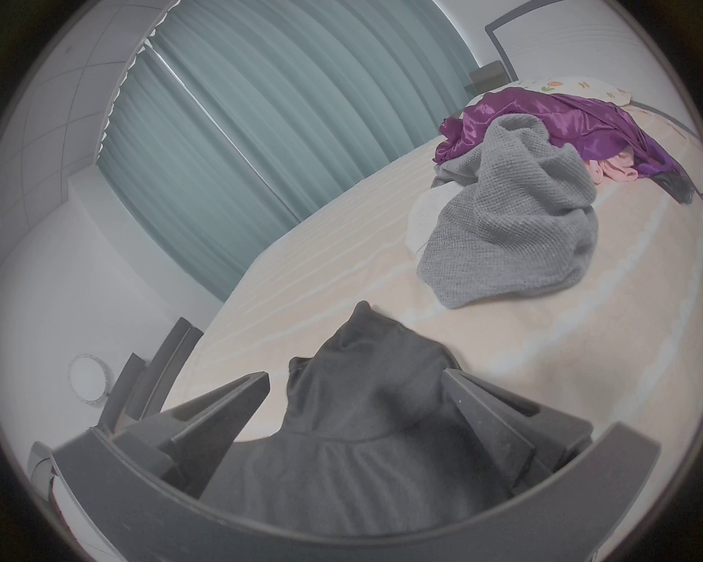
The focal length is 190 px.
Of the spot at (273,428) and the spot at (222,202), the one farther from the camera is the spot at (222,202).
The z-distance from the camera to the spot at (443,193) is 224 millimetres.
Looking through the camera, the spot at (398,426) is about 113 millimetres away.
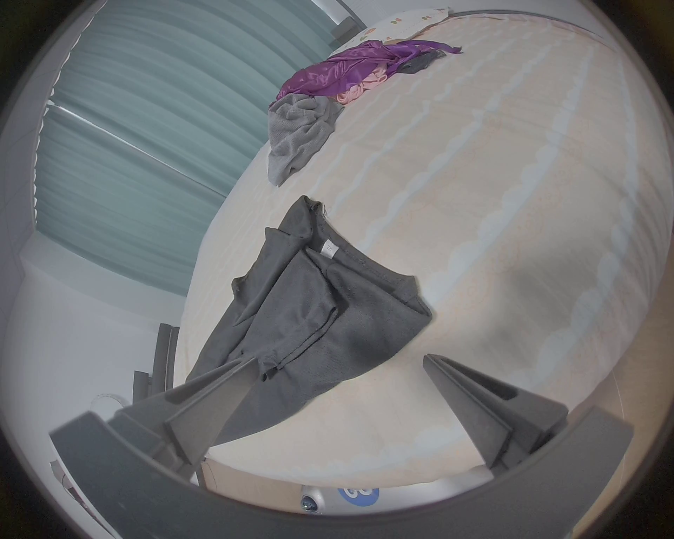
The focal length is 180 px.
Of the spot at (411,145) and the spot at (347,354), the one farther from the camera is the spot at (411,145).
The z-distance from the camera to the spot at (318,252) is 188 millimetres.
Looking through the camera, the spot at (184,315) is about 743 millimetres away.
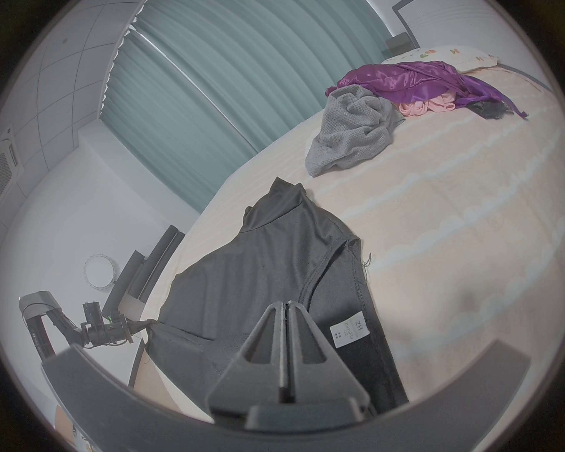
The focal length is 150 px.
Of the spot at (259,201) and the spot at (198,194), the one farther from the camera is the spot at (198,194).
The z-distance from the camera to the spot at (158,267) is 1700 millimetres.
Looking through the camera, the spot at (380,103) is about 217 millimetres away.
